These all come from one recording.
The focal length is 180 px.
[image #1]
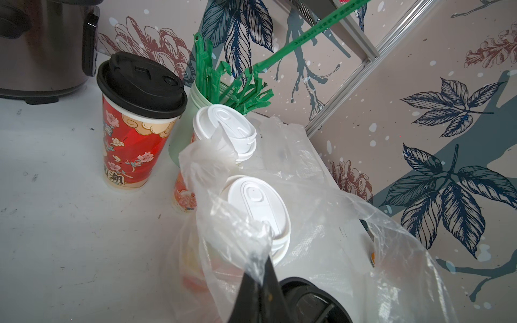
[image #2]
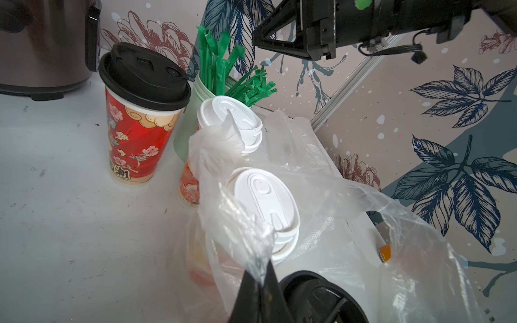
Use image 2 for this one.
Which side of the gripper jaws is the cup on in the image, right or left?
left
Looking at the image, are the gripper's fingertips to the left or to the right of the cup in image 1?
right
